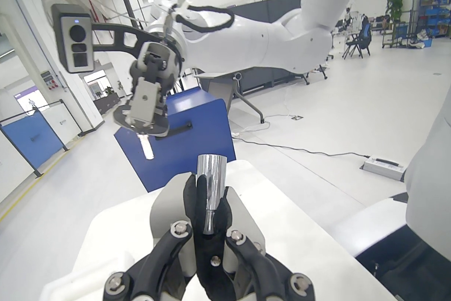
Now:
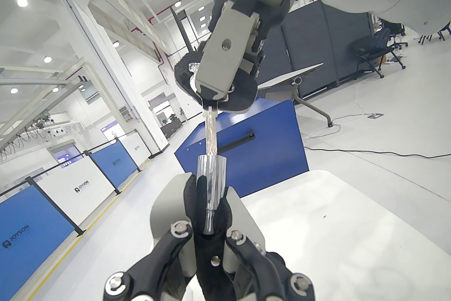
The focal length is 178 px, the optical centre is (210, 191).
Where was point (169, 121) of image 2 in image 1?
[104, 94]
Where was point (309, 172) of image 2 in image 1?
[235, 161]
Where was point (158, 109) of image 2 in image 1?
[91, 78]
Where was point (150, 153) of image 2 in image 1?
[80, 130]
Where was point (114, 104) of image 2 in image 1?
[34, 67]
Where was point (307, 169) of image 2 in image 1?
[234, 158]
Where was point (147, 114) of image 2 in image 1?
[76, 83]
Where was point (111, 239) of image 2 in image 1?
[33, 229]
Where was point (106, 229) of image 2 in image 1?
[25, 217]
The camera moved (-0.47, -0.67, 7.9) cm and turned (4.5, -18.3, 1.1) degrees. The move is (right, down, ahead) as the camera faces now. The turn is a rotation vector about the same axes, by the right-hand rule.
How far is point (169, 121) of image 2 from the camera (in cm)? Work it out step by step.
Match in image 1: (104, 94)
Lens distortion: small
With the camera's turn undone = (104, 94) rotated by (-4.5, 18.3, -1.1) degrees = (172, 123)
Parallax in x = 172 - 169 = 3 px, too small to triangulate
Depth by eye: about 724.0 cm
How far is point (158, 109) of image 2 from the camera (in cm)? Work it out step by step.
Match in image 1: (91, 78)
Lens distortion: too large to triangulate
Depth by eye: about 697.2 cm
